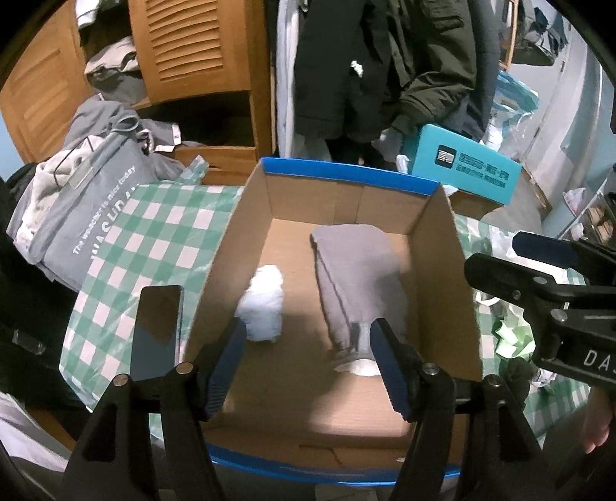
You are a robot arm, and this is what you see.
Let me check the distance from the dark phone at (155, 331) to the teal box at (462, 169). Measure in cm. No need to be exact. Don't use digits. Sixty-eight centimetres
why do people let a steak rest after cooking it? resting helps the meat hold on to its juices when you cut it.
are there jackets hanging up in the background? yes, there are some dark jackets hanging at the back.
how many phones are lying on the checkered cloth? just one
Estimate the camera's range to the dark phone at (155, 331). Measure in cm. No need to be exact. Don't use digits. Twenty-five centimetres
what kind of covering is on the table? it's a green and white checkered tablecloth.
What is the distance between the spot at (472, 354) and the open cardboard box at (246, 215), measured point to point (cm)? No need to be exact. Don't use digits. Twenty-five centimetres
